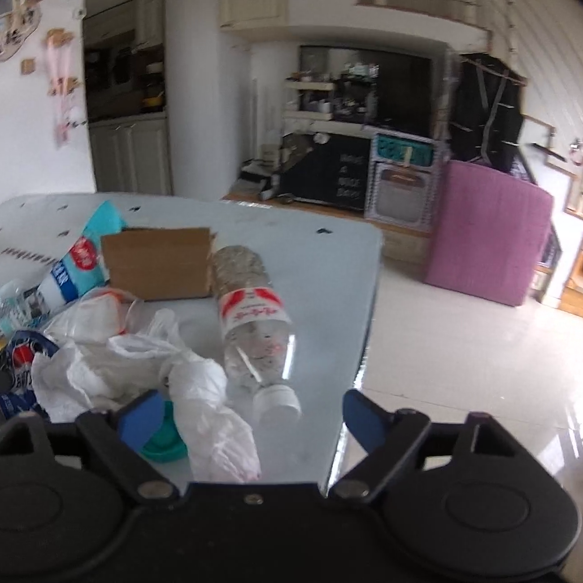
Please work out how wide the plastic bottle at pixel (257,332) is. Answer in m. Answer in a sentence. The plastic bottle at pixel (257,332) is approximately 0.057 m in width.
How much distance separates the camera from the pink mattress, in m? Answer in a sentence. Seen from the camera, the pink mattress lies at a depth of 1.469 m.
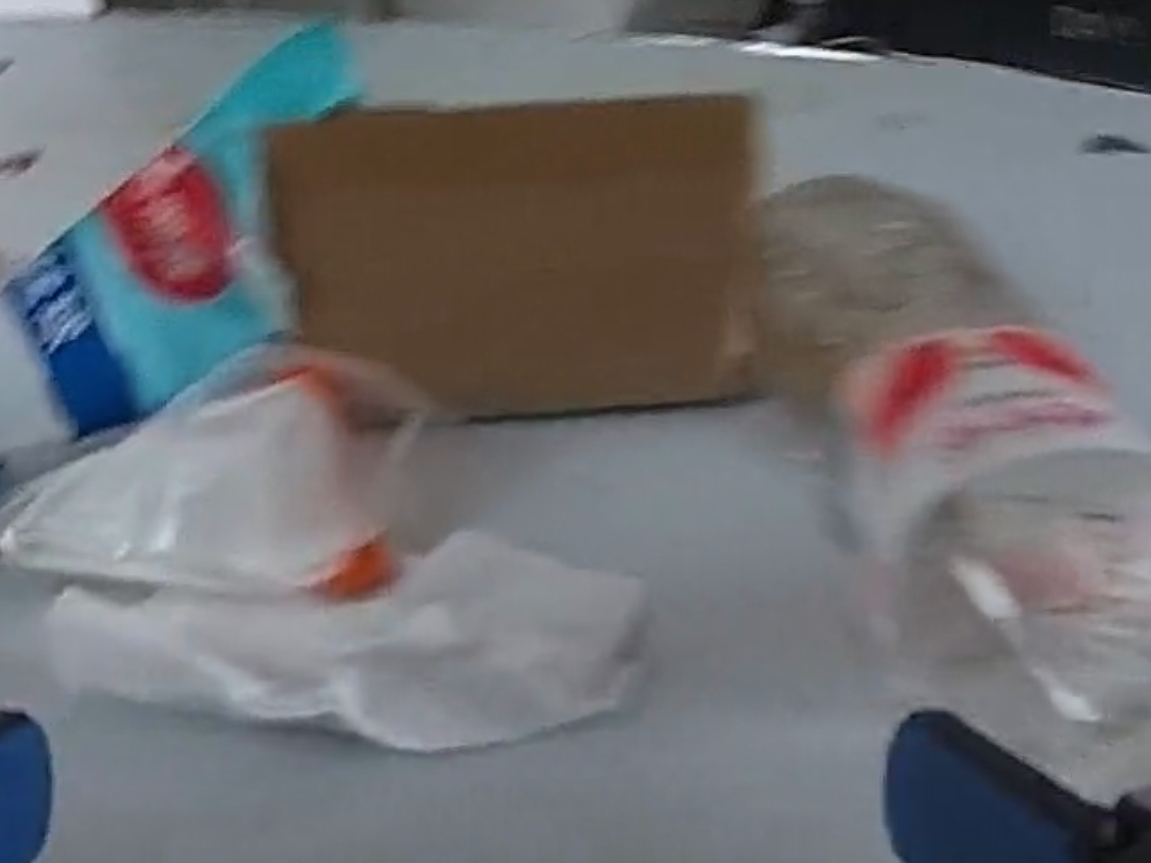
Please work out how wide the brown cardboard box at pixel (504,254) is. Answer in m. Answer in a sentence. The brown cardboard box at pixel (504,254) is approximately 0.121 m in width.
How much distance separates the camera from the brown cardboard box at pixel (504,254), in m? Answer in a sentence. Seen from the camera, the brown cardboard box at pixel (504,254) lies at a depth of 0.347 m.
